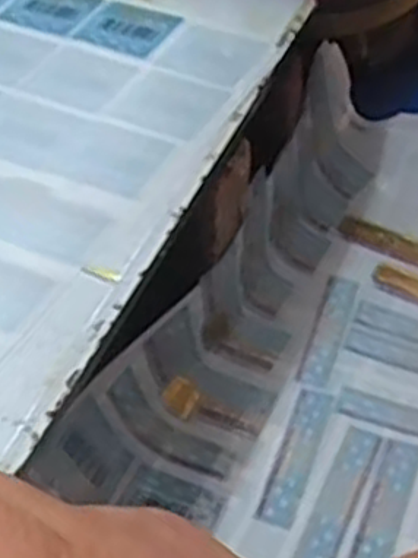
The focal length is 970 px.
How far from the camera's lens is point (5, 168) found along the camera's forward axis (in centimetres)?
45.6

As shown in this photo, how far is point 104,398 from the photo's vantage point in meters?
0.47

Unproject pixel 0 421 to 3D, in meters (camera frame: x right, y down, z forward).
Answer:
(-0.076, 0.052, 0.356)

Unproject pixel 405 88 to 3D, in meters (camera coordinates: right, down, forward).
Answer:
(0.144, -0.139, 0.701)

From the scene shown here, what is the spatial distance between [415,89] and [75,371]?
431 millimetres

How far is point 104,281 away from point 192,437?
133 mm

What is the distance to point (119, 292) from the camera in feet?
1.30

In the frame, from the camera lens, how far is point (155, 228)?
1.379 ft

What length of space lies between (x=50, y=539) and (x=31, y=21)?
375 mm

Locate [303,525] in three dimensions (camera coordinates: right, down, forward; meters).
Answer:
(0.045, 0.117, 0.460)

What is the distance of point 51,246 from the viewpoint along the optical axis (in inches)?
16.35

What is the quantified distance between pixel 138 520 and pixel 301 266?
349mm

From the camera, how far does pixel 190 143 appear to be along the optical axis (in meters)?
0.46

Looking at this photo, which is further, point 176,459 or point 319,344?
point 319,344

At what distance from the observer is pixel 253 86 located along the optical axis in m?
0.49

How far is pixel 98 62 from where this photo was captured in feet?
1.68

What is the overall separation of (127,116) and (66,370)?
0.16 metres

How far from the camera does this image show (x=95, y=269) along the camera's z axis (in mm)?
405

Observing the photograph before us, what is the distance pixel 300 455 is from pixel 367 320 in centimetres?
10.2
